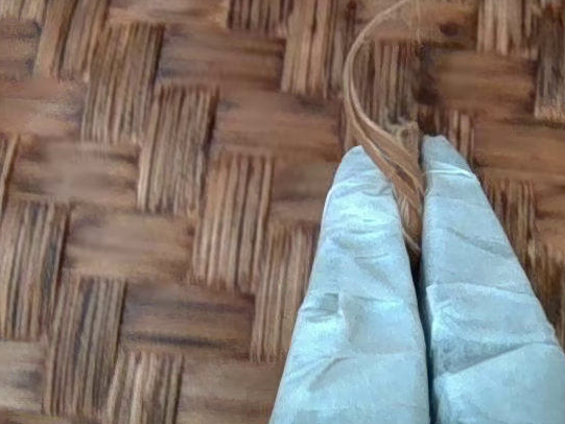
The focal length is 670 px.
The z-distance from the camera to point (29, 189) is 15.4cm.
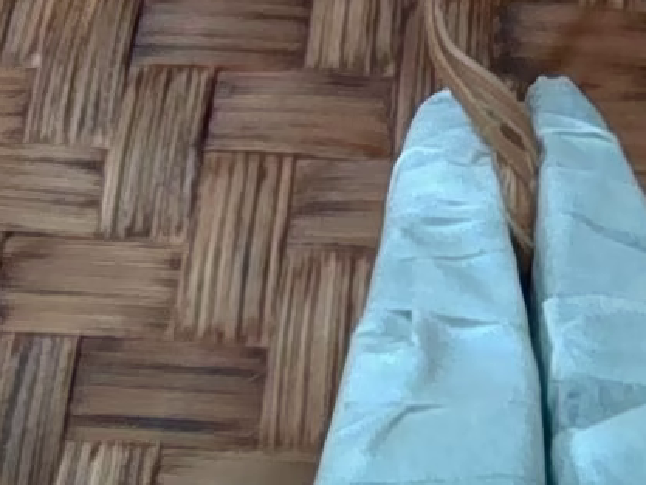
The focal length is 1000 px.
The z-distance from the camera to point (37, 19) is 16.6cm.
